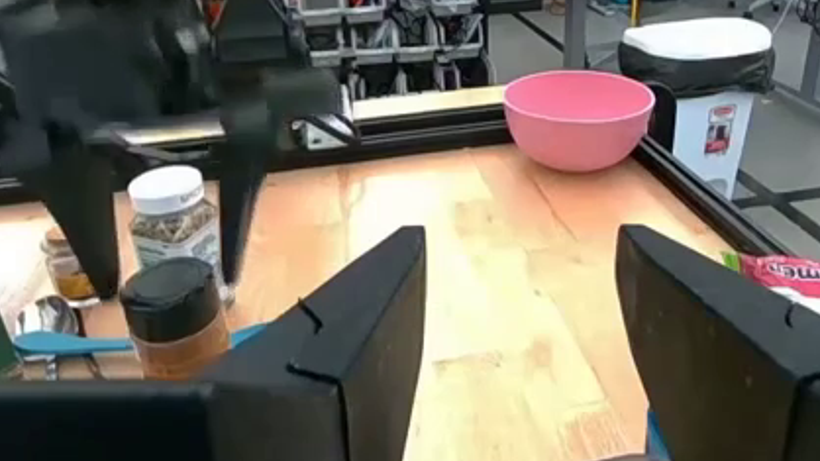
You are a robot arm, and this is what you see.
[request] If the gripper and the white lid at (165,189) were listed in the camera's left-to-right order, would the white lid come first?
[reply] Yes.
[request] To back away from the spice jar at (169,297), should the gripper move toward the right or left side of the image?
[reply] Right.
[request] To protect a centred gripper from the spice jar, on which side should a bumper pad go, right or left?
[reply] Left.
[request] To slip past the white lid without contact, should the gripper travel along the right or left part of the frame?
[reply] Right.
